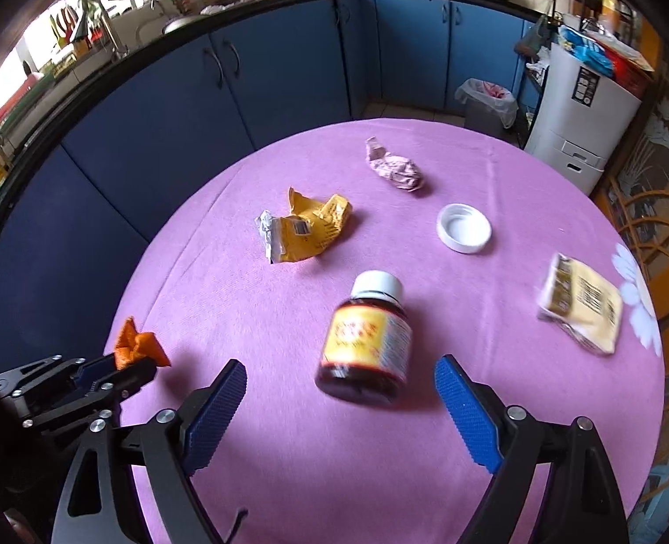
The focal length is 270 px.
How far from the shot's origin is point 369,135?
261 millimetres

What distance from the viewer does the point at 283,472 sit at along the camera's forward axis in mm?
124

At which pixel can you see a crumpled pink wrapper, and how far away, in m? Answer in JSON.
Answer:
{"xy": [395, 165], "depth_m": 0.203}

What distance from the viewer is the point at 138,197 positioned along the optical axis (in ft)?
1.219

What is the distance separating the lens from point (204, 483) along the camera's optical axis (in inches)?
4.80

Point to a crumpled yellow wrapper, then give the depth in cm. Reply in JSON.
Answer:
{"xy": [303, 230], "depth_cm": 18.1}

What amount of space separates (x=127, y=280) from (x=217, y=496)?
426 mm

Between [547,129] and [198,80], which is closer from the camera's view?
[198,80]

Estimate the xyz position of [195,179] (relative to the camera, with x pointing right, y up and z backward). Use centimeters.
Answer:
(-29.4, 19.9, -49.6)

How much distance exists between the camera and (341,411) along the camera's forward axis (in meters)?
0.139

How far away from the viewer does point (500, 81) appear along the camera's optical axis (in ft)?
3.081

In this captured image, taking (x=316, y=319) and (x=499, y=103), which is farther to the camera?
(x=499, y=103)

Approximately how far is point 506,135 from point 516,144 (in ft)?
0.263

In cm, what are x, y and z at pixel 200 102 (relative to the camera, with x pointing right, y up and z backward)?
(-27.5, 35.1, -42.1)

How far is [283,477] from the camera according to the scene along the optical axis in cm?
12.2

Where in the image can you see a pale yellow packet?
(579, 303)

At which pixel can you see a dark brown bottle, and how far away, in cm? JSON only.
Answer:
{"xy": [366, 340], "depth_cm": 11.5}

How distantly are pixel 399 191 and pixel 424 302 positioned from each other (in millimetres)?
100

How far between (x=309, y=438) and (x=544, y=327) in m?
0.168

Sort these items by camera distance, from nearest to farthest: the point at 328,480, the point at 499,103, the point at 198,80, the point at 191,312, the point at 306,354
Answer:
the point at 328,480, the point at 306,354, the point at 191,312, the point at 198,80, the point at 499,103

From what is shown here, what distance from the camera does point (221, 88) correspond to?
17.93 inches

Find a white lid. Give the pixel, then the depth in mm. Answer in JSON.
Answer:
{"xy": [463, 227], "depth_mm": 182}
